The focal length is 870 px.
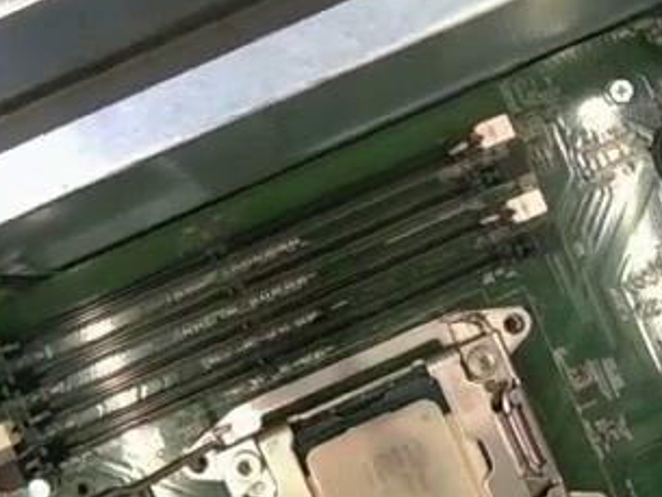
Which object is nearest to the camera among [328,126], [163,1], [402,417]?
[163,1]

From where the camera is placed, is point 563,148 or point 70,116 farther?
point 563,148

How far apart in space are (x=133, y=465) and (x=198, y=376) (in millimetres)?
30

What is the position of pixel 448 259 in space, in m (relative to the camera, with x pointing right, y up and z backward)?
(0.032, -0.003, -0.234)

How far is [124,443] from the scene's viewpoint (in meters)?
0.23

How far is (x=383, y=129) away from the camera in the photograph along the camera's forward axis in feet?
0.76

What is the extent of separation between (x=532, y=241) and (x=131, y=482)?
0.13 m

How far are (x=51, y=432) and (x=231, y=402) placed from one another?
49mm

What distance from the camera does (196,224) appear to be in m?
0.23

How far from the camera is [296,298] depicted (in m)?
0.23

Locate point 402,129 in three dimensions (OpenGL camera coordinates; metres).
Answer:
(0.019, 0.032, -0.234)

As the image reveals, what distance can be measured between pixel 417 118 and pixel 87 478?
0.435ft

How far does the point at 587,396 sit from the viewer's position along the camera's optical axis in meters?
0.24

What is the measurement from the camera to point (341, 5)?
0.283ft

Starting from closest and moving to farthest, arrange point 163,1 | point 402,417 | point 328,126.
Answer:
point 163,1 < point 328,126 < point 402,417

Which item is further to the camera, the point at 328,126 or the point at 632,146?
the point at 632,146

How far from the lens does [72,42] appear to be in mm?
84

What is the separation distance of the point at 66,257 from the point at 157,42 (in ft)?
0.52

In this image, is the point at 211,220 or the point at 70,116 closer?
the point at 70,116

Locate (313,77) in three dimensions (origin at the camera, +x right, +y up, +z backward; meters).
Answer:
(-0.002, 0.017, -0.087)

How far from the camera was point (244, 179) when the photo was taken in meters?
0.22

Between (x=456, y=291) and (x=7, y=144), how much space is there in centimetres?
16.6

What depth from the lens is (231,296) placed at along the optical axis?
23.2 centimetres
